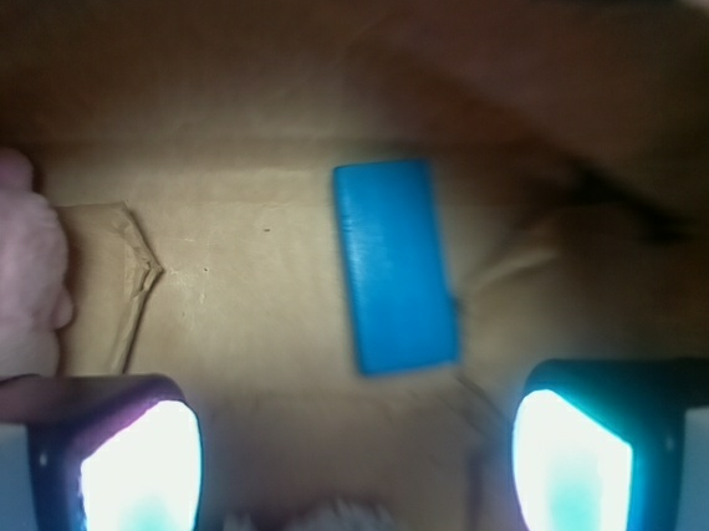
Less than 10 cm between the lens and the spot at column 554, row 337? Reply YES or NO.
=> NO
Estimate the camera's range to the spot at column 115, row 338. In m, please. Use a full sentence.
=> The distance from the camera to the spot at column 115, row 338 is 0.118 m.
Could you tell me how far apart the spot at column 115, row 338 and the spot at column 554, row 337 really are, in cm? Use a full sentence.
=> As the crow flies, the spot at column 115, row 338 to the spot at column 554, row 337 is 14.1 cm.
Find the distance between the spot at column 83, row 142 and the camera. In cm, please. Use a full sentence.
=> The spot at column 83, row 142 sits 12.4 cm from the camera.
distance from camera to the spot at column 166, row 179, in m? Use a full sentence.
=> In camera coordinates, the spot at column 166, row 179 has a depth of 0.128 m.
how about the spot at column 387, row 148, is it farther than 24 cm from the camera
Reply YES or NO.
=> NO
